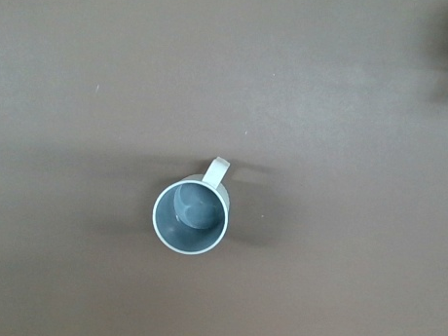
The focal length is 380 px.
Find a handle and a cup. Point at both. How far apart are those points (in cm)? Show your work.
Handle: at (219, 167), depth ≈ 43.8 cm
Cup: at (191, 210), depth ≈ 48.9 cm
Gap in the image plane ≈ 6.4 cm
Depth gap = 48.9 - 43.8 = 5.1 cm
Distance = sqrt(gap in the image plane^2 + depth gap^2) = sqrt(6.4^2 + 5.1^2) = 8.2 cm
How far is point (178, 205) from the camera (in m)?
0.487
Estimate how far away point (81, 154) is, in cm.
48.1
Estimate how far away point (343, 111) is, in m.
0.464
